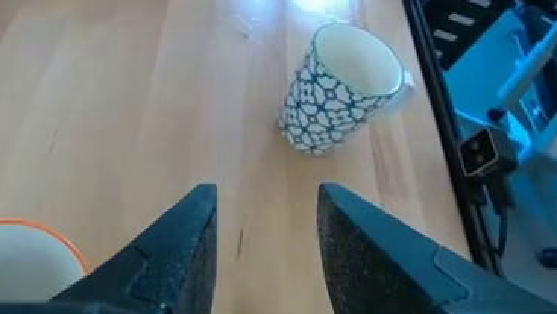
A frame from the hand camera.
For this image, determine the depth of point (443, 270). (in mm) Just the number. 71
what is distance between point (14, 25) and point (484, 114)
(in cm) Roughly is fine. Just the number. 187
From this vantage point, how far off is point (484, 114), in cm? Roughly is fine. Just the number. 199
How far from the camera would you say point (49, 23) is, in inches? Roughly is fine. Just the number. 18
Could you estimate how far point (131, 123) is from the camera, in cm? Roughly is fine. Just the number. 42
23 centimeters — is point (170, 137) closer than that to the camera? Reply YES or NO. NO.
